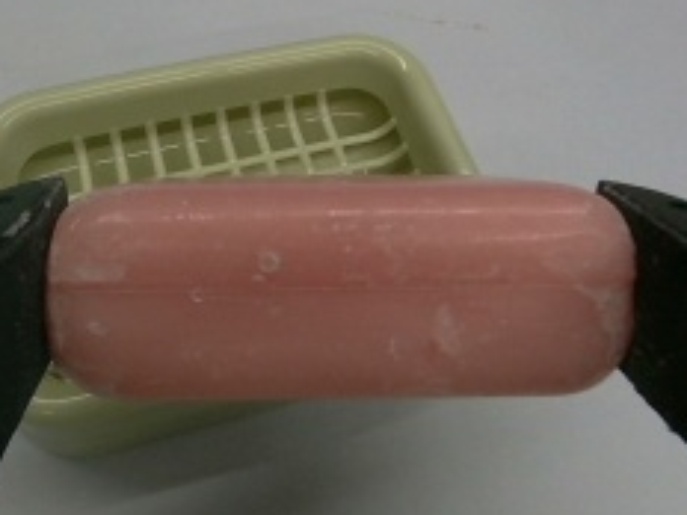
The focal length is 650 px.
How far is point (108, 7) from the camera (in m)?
0.227
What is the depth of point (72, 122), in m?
0.171
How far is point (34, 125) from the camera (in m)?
0.166
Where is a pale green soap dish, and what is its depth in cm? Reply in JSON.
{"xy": [321, 108], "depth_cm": 18.3}
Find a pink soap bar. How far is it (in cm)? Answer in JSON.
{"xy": [273, 288], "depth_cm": 7.8}
